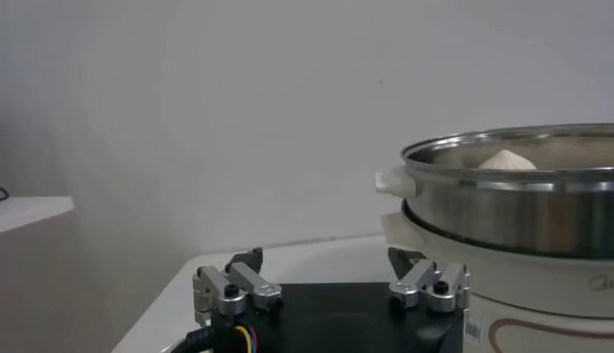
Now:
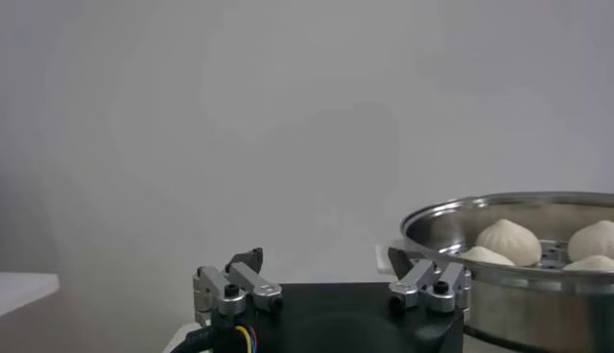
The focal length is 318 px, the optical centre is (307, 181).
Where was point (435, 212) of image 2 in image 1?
[436, 145]
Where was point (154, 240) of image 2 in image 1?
[161, 179]
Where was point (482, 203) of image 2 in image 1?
[484, 138]
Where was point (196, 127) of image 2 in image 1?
[199, 65]
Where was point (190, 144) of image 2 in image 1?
[193, 83]
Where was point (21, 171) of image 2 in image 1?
[28, 109]
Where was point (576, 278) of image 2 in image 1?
[566, 178]
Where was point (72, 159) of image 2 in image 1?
[77, 98]
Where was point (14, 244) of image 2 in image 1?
[28, 181]
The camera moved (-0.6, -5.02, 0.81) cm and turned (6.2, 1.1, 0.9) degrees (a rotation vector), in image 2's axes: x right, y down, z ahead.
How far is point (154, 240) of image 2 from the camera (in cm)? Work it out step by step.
In image 1: (161, 179)
Lens distortion: small
Without the rotation = (161, 179) rotated by (-6.2, -1.1, -0.9) degrees = (153, 216)
Parallax in y = 216 - 240 = -24 px
Pixels from centre = 216 - 181 = 35 px
Depth = (focal length * move down - pixels from centre * move ahead) / parallax = (318 * (-5.02) - 35 * 0.81) / (-24) = (-1596.36 - 28.35) / (-24) = -1624.71 / (-24) = 67.7 cm
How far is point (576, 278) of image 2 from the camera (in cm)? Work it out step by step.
In image 1: (566, 178)
Lens distortion: small
Without the rotation = (566, 178) rotated by (-6.2, -1.1, -0.9) degrees = (557, 208)
Parallax in y = 208 - 278 = -70 px
Pixels from centre = 208 - 181 = 27 px
Depth = (focal length * move down - pixels from centre * move ahead) / parallax = (318 * (-5.02) - 27 * 0.81) / (-70) = (-1596.36 - 21.87) / (-70) = -1618.23 / (-70) = 23.1 cm
